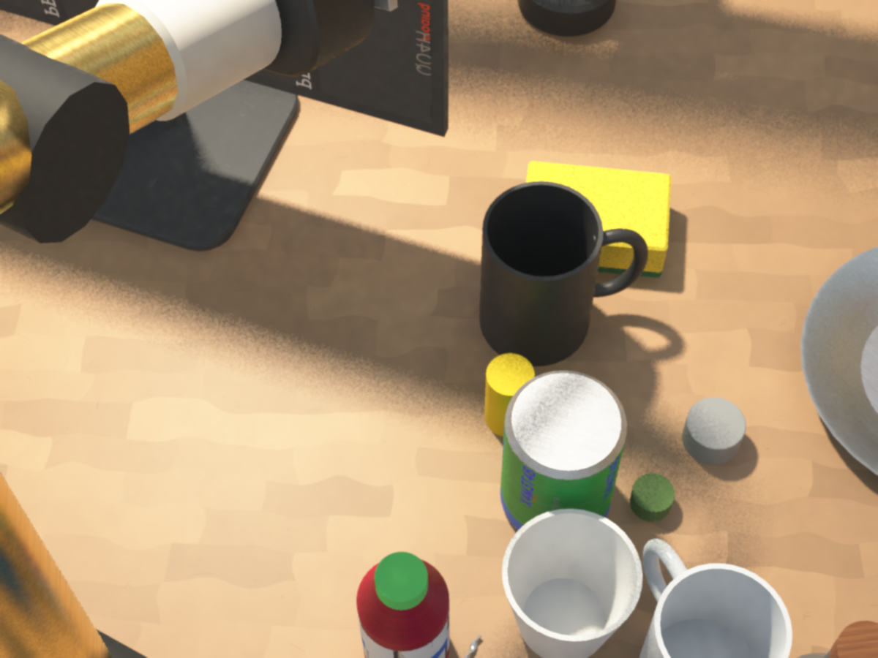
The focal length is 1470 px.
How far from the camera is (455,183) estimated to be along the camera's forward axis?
1.117m

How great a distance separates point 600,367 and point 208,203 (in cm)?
31.5

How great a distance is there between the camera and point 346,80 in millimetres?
983

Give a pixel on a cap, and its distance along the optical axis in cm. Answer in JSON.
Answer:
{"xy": [652, 497], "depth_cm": 96.6}

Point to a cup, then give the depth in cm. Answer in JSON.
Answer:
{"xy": [571, 582], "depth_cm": 94.9}

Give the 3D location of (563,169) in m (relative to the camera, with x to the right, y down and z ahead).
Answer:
(0.091, -0.117, 1.076)

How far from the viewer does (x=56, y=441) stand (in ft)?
3.307

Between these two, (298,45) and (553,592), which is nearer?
(298,45)

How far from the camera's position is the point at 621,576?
90.1cm

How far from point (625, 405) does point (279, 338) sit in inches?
9.79

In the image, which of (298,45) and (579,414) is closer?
(298,45)

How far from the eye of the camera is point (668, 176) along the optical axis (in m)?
1.072

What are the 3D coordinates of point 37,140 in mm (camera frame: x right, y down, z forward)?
(-147, -69, 539)

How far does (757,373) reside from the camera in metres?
1.031

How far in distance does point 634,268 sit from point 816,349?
0.139 meters

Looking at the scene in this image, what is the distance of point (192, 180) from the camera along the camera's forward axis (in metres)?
1.108

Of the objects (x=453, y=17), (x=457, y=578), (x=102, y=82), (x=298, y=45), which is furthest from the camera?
(x=453, y=17)

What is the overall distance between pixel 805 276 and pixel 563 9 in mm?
287

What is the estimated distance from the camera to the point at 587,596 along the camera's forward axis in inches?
37.18
